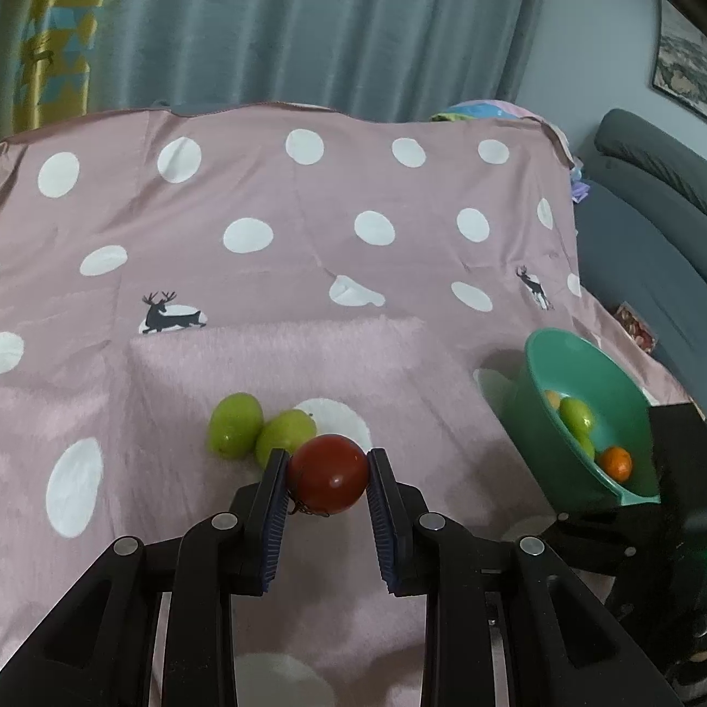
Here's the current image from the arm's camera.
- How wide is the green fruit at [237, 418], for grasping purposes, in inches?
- 1.3in
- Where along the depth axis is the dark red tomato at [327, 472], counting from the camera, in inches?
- 4.1in
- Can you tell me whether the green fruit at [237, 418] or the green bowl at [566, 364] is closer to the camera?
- the green fruit
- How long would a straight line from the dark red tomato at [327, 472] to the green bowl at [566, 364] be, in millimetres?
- 340mm
